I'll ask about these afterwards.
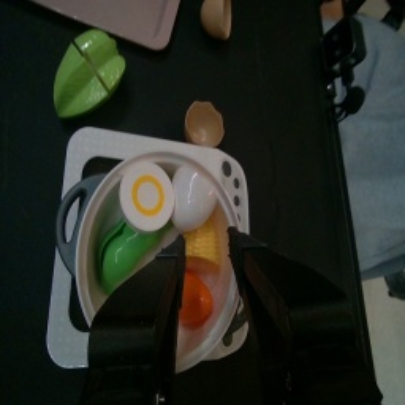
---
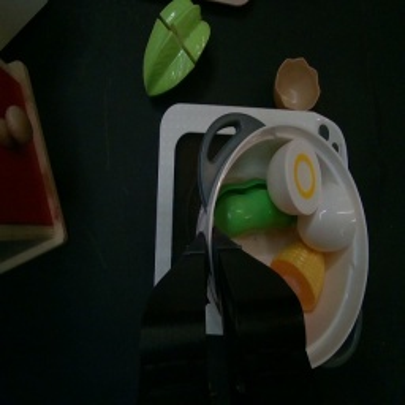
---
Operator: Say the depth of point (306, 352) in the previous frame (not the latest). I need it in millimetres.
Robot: 71
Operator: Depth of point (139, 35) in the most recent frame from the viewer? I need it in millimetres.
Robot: 235
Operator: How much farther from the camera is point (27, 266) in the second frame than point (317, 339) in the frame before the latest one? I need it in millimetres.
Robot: 148
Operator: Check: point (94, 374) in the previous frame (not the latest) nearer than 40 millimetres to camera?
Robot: no
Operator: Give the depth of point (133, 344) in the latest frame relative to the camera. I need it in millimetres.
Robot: 219
